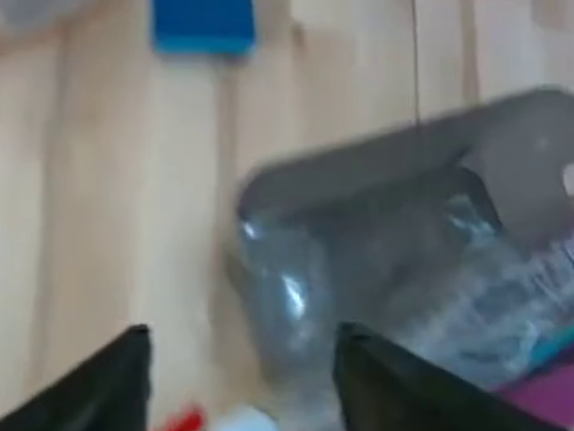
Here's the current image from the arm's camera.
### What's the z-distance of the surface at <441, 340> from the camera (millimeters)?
Roughly 229 millimeters from the viewpoint.

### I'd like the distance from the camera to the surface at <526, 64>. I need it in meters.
0.411 meters.

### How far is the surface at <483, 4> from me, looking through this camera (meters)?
0.414 meters or so.

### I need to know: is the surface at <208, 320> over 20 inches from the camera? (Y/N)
N

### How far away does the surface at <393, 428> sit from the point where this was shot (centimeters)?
Somewhere near 8.3 centimeters.

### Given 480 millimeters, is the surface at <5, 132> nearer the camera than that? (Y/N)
Y

